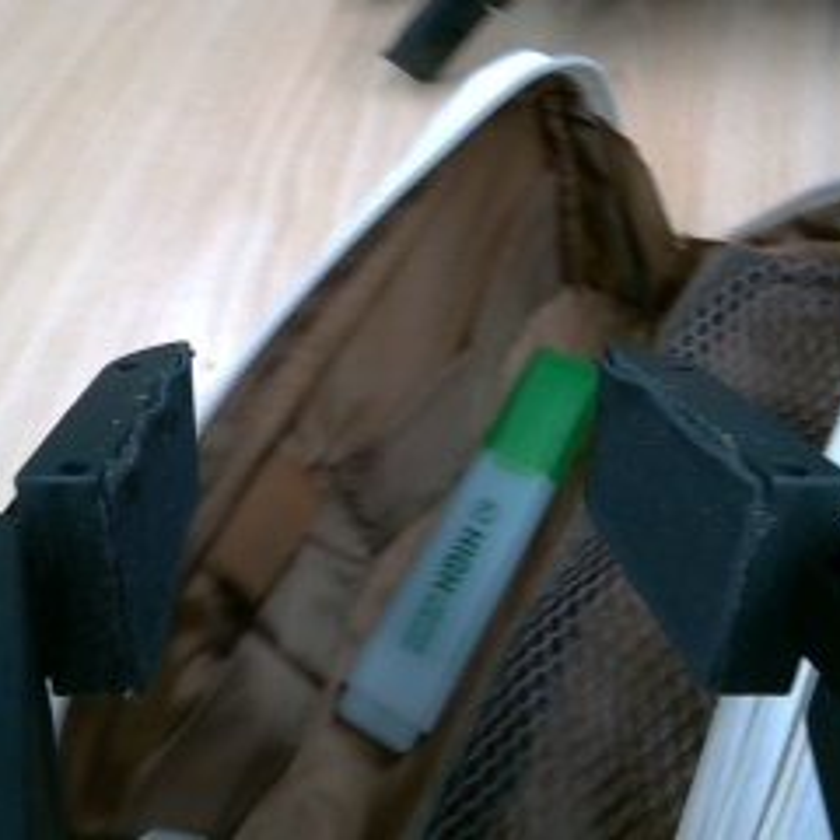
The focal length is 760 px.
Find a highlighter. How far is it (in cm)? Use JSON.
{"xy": [470, 551], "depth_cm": 19.8}
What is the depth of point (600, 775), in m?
0.13
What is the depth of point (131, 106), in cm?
34.0
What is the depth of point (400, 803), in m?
0.18
